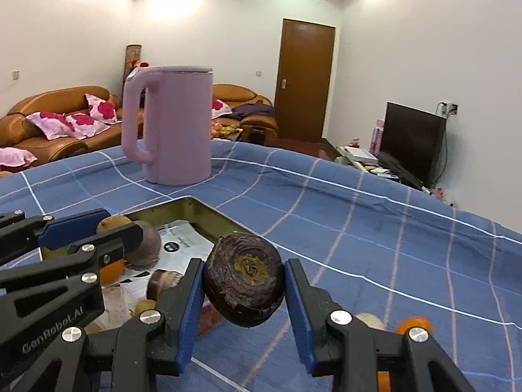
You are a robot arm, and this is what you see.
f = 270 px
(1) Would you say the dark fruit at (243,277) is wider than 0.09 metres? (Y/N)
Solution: N
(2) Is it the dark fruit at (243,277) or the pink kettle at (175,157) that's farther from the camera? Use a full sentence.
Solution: In terms of distance to the camera, between the dark fruit at (243,277) and the pink kettle at (175,157) the larger belongs to the pink kettle.
